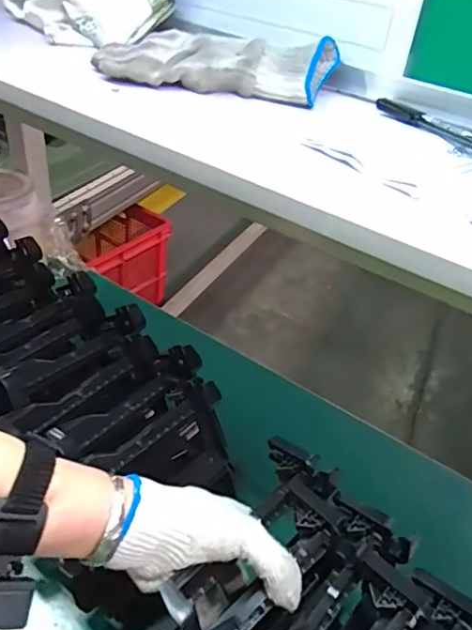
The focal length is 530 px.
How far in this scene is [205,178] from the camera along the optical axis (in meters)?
0.340

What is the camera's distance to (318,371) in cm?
205.8

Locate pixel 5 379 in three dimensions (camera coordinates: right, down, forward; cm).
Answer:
(-21.0, 5.9, 48.3)

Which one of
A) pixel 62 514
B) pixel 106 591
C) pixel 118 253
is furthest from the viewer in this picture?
pixel 118 253

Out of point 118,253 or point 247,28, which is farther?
point 118,253

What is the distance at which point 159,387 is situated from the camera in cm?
53.9

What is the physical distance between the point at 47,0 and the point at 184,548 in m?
0.510

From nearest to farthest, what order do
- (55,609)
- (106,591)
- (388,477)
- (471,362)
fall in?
(106,591) → (55,609) → (388,477) → (471,362)

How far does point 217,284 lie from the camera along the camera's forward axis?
2.318 metres

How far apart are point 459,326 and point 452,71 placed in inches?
64.81

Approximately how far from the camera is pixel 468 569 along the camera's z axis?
56.2cm

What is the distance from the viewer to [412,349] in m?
2.006

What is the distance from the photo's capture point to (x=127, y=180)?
1166mm

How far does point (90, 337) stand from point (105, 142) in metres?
0.261

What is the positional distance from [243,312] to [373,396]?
0.604 metres

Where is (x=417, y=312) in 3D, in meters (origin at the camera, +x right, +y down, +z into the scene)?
(0.700, -0.012, 2.047)

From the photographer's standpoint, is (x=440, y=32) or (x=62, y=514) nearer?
(x=62, y=514)

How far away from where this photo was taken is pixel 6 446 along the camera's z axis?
331 mm

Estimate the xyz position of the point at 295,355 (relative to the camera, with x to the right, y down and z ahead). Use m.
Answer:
(0.234, 0.159, 2.100)

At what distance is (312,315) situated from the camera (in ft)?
7.318

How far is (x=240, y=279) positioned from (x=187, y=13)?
1.822 m

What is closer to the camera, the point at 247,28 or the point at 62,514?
the point at 62,514

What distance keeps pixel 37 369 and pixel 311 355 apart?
1.661 meters
